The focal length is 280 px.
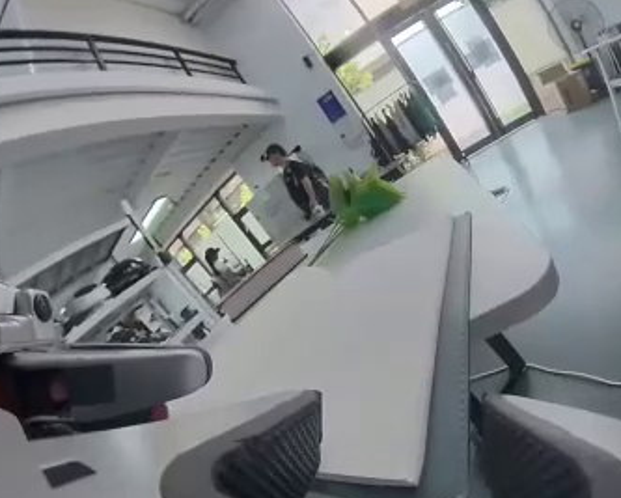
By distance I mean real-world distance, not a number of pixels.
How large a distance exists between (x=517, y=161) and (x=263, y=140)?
3900 millimetres

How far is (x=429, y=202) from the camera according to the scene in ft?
1.201

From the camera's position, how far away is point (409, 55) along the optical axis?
3743 mm

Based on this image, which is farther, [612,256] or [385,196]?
[612,256]

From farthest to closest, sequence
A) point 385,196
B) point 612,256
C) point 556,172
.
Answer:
point 556,172, point 612,256, point 385,196

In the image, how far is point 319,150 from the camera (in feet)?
14.794

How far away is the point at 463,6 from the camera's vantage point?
3130 millimetres

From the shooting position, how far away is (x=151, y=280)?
1.929m

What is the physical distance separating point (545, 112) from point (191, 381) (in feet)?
17.248

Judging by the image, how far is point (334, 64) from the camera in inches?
163.06

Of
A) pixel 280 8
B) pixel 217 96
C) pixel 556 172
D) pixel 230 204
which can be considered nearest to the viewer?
pixel 556 172

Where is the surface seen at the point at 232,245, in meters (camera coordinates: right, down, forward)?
(-1.610, -0.077, 5.995)

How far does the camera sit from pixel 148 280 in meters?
1.896

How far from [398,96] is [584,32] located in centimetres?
293.0

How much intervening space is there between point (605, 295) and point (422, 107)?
146.26 inches

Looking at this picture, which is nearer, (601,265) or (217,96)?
(601,265)

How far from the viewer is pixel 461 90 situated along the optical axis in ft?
11.941

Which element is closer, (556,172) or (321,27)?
(556,172)

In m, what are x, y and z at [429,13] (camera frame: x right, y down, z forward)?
(1.573, -3.694, 3.369)

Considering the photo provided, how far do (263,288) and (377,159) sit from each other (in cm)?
398.5

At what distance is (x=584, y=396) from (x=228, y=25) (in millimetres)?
6045

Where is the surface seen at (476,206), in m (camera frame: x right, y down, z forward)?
(0.165, -0.045, 0.249)

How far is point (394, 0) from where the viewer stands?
3.465 metres
